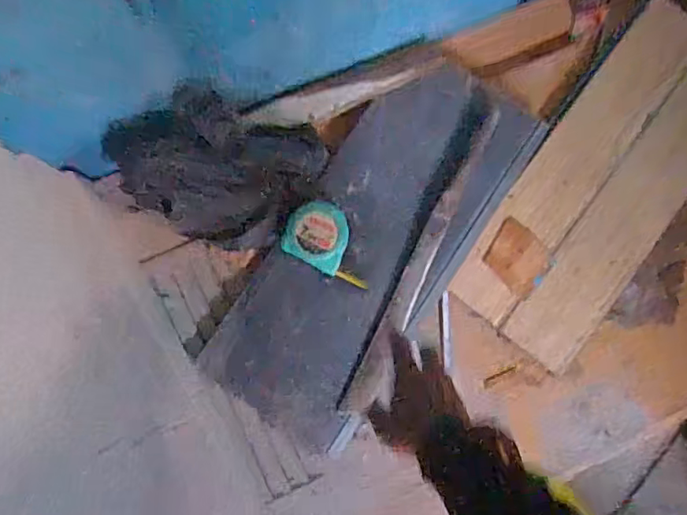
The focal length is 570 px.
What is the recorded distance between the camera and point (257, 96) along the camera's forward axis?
0.691m

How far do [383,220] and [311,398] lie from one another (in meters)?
0.242

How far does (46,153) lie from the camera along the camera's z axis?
0.567 meters

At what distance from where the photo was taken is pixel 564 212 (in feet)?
2.426

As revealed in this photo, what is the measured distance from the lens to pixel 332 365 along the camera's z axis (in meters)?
0.720

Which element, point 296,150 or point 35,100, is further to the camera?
point 296,150

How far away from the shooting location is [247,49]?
2.199 ft

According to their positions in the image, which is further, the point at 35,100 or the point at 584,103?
the point at 584,103

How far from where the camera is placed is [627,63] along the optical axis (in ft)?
2.342

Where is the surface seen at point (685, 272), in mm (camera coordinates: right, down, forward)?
(436, 19, 706)

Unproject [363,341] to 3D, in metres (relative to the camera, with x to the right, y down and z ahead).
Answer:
(0.026, 0.106, 0.717)

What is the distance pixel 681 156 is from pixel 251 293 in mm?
571

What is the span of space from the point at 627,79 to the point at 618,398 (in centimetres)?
41.5

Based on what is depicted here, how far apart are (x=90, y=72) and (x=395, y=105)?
0.346m

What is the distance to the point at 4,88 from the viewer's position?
500mm

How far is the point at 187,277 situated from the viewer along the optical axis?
2.333 ft

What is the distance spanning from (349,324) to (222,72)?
1.105 ft

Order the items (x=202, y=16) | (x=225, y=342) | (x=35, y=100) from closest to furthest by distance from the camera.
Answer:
1. (x=35, y=100)
2. (x=202, y=16)
3. (x=225, y=342)

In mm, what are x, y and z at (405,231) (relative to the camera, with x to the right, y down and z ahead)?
(78, -32, 712)

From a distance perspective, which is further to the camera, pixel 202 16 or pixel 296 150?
pixel 296 150

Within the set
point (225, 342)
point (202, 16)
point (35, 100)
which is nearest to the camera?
point (35, 100)

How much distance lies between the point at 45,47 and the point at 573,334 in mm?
664

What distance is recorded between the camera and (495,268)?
72.0 cm
